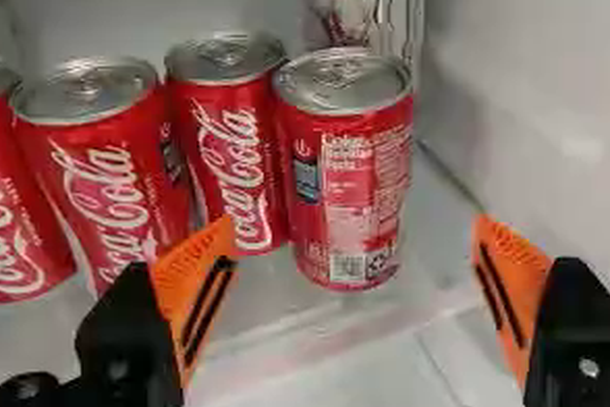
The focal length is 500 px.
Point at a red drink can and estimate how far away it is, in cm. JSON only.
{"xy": [345, 100], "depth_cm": 18.9}
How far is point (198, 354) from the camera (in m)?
0.156
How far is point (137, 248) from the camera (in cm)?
21.1
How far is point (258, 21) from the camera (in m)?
0.406
